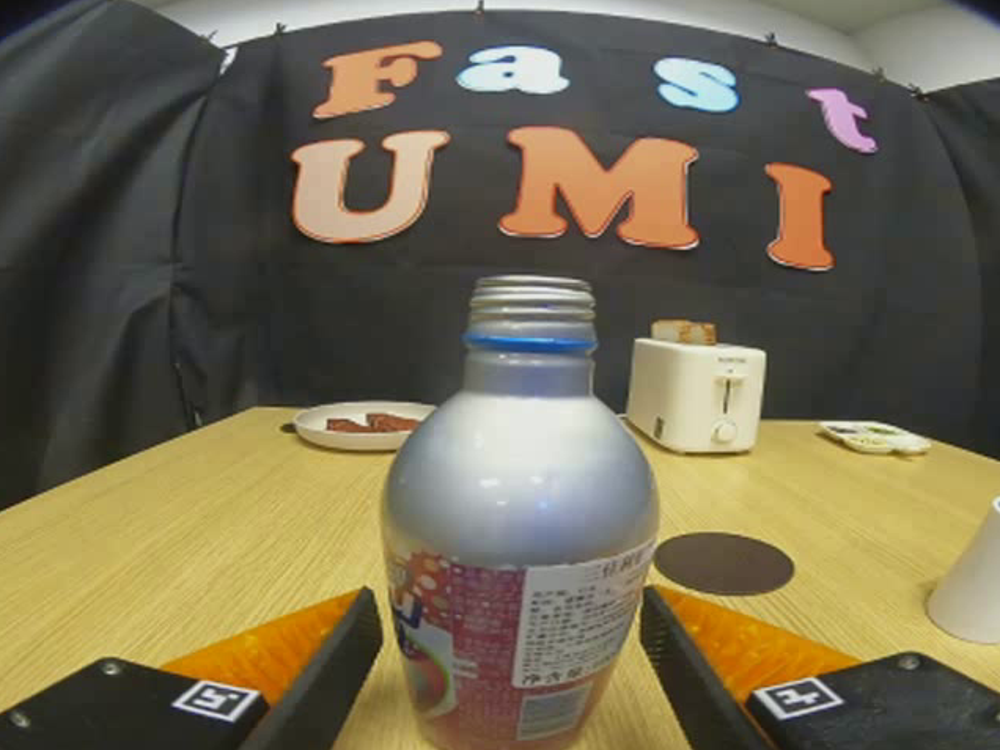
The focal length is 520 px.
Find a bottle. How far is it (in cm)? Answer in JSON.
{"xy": [522, 497], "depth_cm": 10.1}
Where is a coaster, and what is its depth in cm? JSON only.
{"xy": [717, 563], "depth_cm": 28.7}
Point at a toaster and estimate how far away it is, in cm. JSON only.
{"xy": [697, 382], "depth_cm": 52.1}
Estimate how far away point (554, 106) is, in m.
0.673
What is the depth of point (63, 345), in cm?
61.9
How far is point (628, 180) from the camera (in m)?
0.691
